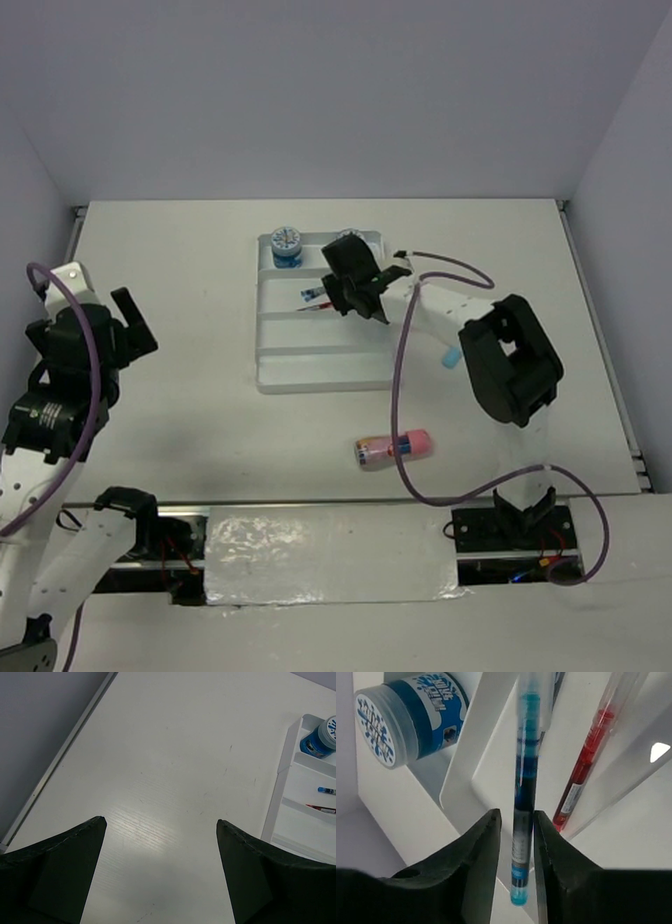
(1) The gripper needs to line up with the blue tub at pixel column 418, row 721; what side-to-side move does that take?
A) 75 millimetres to the right
B) 75 millimetres to the left
Solution: B
(2) Robot, how far forward along the gripper's axis is the blue tub at pixel column 418, row 721 from your fingertips?
A) 204 millimetres
B) 46 millimetres
C) 97 millimetres
D) 22 millimetres
Solution: C
(3) Fingertips to the blue pen at pixel column 522, row 828: how far?
Solution: 7 millimetres
